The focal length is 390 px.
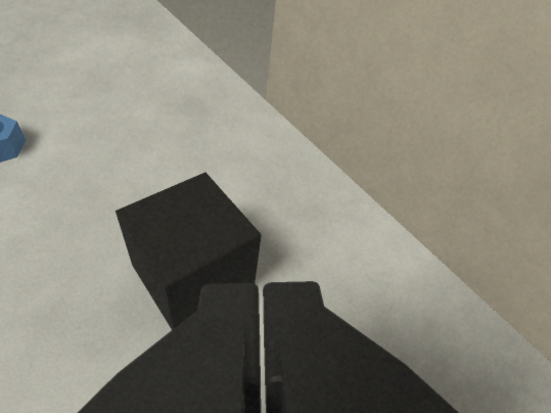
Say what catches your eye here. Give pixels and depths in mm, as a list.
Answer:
- cube (188, 243): 139 mm

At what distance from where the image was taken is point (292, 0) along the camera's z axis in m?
0.562

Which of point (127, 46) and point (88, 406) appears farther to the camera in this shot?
point (127, 46)

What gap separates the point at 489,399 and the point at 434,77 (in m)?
0.359

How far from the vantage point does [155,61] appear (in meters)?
0.291

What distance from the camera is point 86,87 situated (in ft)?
0.856

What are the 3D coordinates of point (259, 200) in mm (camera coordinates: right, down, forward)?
(-9, -3, 210)

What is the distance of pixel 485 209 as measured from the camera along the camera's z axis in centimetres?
43.9

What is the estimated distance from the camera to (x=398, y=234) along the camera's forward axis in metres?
0.205

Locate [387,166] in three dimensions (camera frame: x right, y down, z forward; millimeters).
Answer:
(155, -56, 535)

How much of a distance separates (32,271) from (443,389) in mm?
179

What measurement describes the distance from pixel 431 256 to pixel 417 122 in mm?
311

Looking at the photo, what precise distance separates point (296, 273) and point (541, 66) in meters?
0.312

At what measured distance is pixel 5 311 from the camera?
0.512 ft

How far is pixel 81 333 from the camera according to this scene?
154 mm

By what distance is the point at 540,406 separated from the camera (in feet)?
0.509
